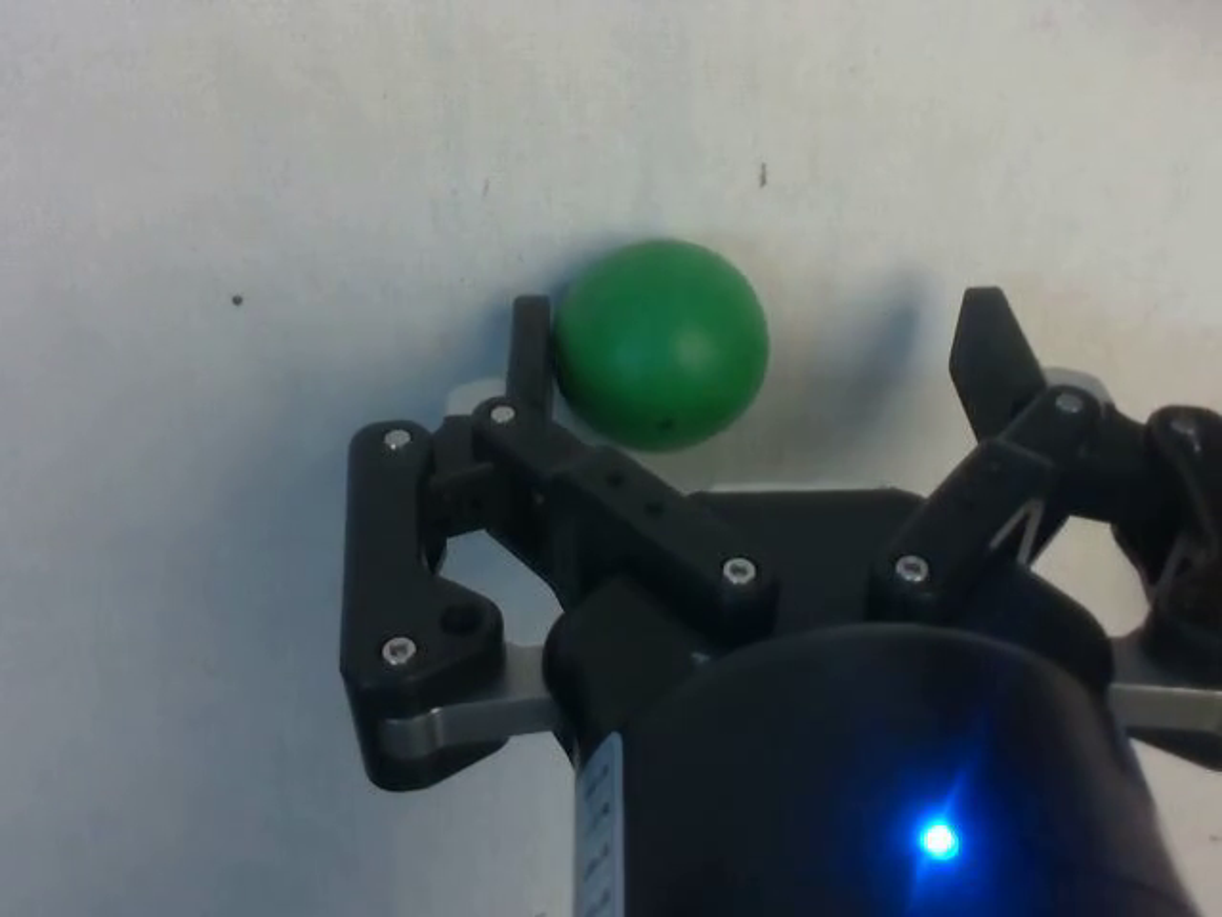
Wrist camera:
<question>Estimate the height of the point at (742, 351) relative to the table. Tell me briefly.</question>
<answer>Relative to the table, the height of the point at (742, 351) is 1.6 in.</answer>
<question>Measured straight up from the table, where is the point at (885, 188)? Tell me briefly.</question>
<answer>Relative to the table, the height of the point at (885, 188) is 0.0 in.</answer>
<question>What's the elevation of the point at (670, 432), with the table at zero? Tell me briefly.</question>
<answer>The point at (670, 432) is 1.8 in above the table.</answer>
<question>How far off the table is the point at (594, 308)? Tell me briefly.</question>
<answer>Measured up from the table, the point at (594, 308) is at 1.4 in.</answer>
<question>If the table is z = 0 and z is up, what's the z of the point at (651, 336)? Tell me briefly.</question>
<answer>The point at (651, 336) is 1.7 in above the table.</answer>
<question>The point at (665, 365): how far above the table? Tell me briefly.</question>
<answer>Relative to the table, the height of the point at (665, 365) is 1.8 in.</answer>
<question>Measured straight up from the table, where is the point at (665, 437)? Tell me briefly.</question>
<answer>Relative to the table, the height of the point at (665, 437) is 1.7 in.</answer>
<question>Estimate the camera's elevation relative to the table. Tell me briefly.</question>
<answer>The camera is 9.1 in above the table.</answer>
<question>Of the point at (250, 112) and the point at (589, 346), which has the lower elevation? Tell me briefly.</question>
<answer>The one that's lower is the point at (250, 112).</answer>
